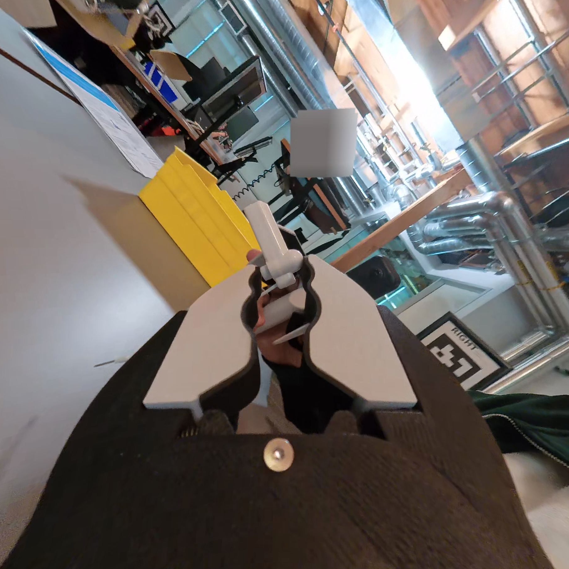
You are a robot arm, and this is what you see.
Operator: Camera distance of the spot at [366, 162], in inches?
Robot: 191.5 in
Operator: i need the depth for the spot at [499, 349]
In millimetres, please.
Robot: 2798 mm
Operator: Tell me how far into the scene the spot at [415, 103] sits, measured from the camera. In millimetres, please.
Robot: 2437 mm
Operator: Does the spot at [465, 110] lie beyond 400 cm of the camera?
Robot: no
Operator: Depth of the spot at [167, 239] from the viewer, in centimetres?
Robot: 40.3 cm
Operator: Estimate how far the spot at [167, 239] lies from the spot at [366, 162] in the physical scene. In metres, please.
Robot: 5.318 m
